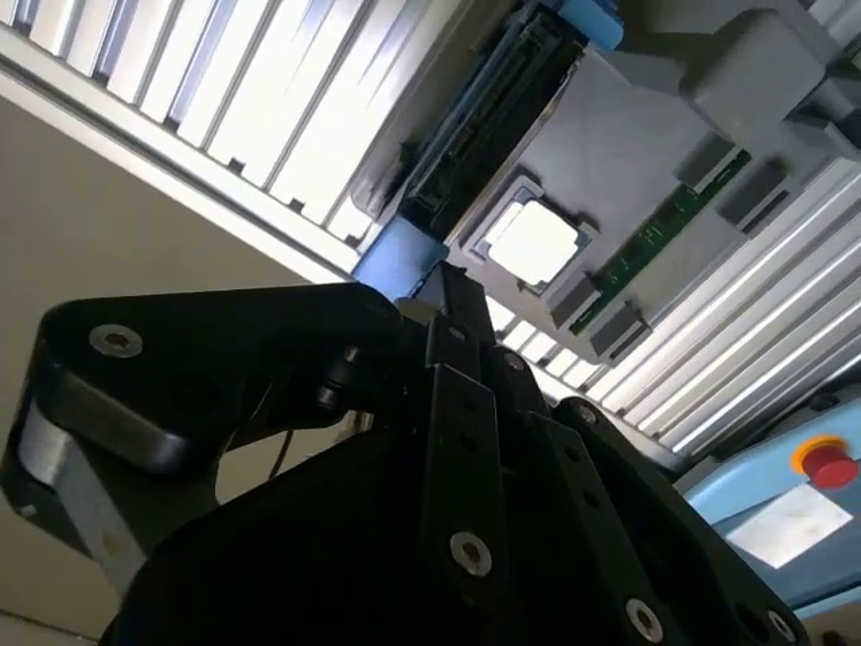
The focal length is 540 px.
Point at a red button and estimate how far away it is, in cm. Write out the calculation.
Location: (829, 467)
Endpoints: (814, 483), (844, 454)
Span in the image = √((844 - 814)² + (483 - 454)²) = 42 px
True span ≈ 2.7 cm
Depth = focal length × true span / span in the image = 540 × 2.7 / 42 = 34.7 cm
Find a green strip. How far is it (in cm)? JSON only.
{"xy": [686, 202], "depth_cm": 29.5}
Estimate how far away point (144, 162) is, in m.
0.32
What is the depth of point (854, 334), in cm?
35.7
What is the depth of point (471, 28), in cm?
27.1
